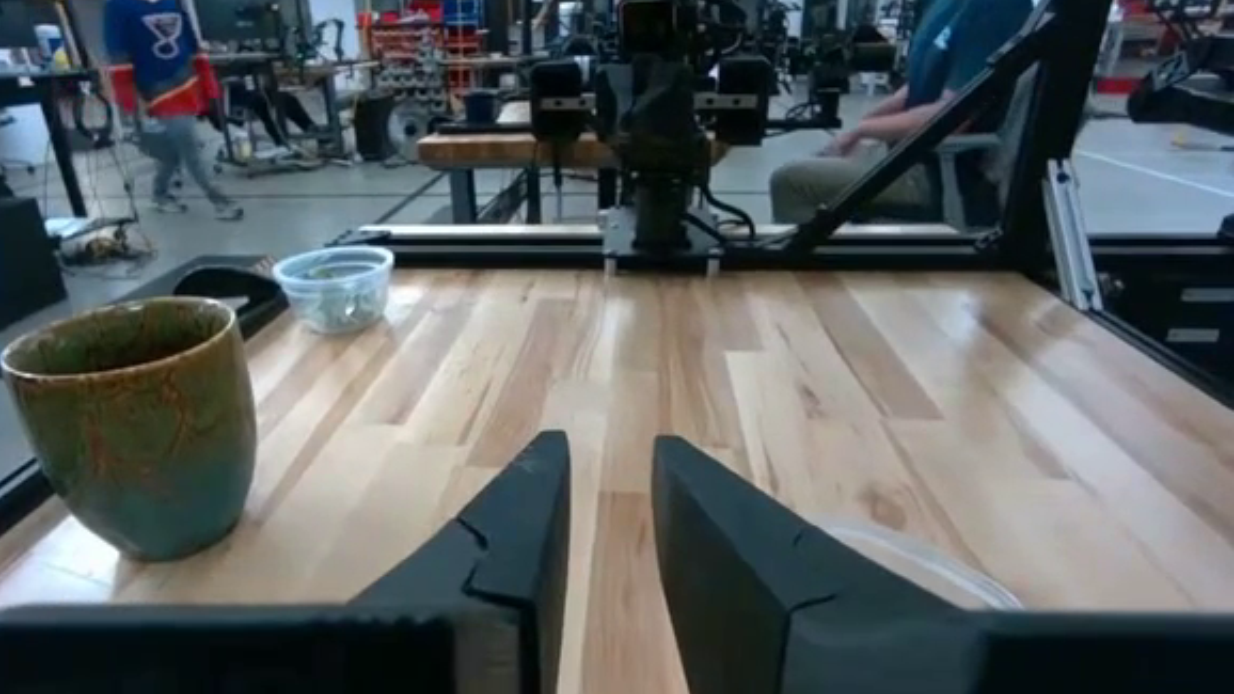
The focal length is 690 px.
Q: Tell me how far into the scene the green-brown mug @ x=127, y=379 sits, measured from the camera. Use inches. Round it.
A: 11 inches
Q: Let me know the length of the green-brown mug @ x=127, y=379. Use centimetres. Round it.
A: 13 centimetres
